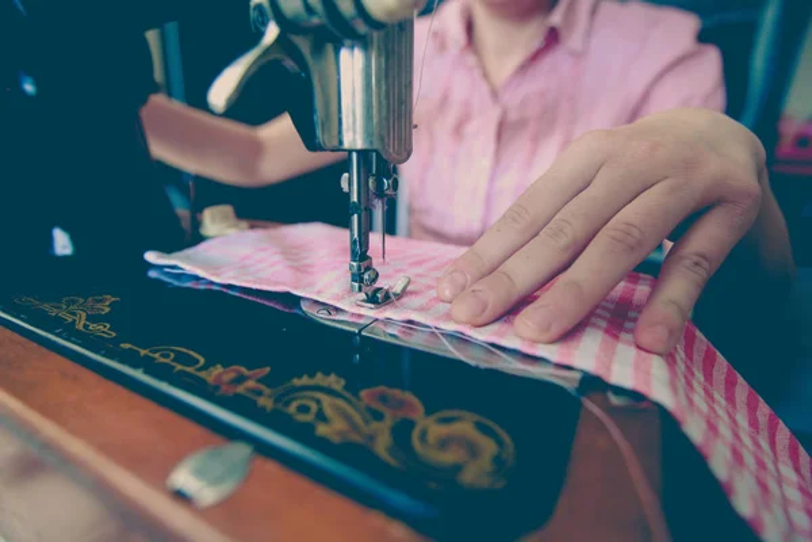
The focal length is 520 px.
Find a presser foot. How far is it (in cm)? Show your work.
Location: (383, 294)
Endpoints: (357, 305), (410, 282)
Span in pixels = √((410 − 357)² + (305 − 282)²) = 58 px
True span ≈ 2.1 cm
Distance = focal length × true span ÷ span in pixels = 520 × 2.1 ÷ 58 = 18.8 cm
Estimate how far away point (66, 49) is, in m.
0.247
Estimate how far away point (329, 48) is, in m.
0.181
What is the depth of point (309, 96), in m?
0.188
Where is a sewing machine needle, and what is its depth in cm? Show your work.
Location: (383, 229)
Endpoints: (382, 199), (383, 262)
Span in pixels = √((383 − 382)² + (262 − 199)²) = 63 px
True span ≈ 2.5 cm
Distance = focal length × true span ÷ span in pixels = 520 × 2.5 ÷ 63 = 20.6 cm
